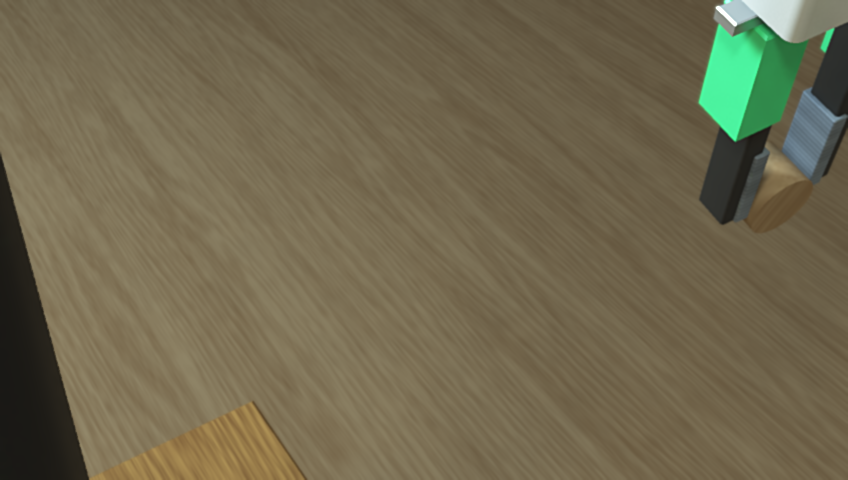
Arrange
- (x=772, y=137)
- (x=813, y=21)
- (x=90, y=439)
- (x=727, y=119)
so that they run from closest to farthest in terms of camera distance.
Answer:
(x=813, y=21)
(x=727, y=119)
(x=90, y=439)
(x=772, y=137)

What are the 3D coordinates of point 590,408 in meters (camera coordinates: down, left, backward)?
(0.259, -0.255, -1.610)

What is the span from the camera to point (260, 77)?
7.448 feet

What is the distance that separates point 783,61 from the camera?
0.369 m

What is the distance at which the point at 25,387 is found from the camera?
176 millimetres

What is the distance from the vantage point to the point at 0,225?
16.0cm

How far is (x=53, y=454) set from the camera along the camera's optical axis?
0.190 meters

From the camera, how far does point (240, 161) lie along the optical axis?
80.78 inches

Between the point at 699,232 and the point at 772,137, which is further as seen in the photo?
the point at 772,137

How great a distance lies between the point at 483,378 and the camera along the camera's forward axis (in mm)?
1652

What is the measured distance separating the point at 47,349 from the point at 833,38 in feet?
1.102

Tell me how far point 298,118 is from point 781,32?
1864 mm

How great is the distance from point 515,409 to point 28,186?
3.385 feet

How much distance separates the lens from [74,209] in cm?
193.9

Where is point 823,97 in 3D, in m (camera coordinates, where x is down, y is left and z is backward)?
(-0.059, -0.164, -0.432)

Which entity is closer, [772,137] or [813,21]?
[813,21]

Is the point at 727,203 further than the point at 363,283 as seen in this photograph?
No

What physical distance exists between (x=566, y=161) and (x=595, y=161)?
0.057m

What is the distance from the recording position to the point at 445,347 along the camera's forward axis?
1.699 metres

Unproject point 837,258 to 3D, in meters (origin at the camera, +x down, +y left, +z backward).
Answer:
(0.033, -0.736, -1.868)

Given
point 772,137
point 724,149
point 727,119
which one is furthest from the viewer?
point 772,137

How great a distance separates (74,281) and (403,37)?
0.974m

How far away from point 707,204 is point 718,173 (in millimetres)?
22
